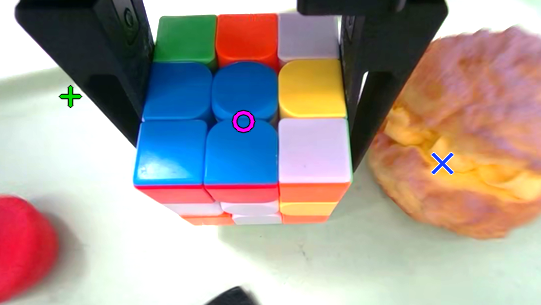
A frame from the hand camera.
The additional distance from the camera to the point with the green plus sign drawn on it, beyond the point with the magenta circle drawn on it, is 8.4 cm.
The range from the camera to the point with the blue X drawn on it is 10.7 cm.
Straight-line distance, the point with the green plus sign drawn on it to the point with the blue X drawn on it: 18.6 cm.
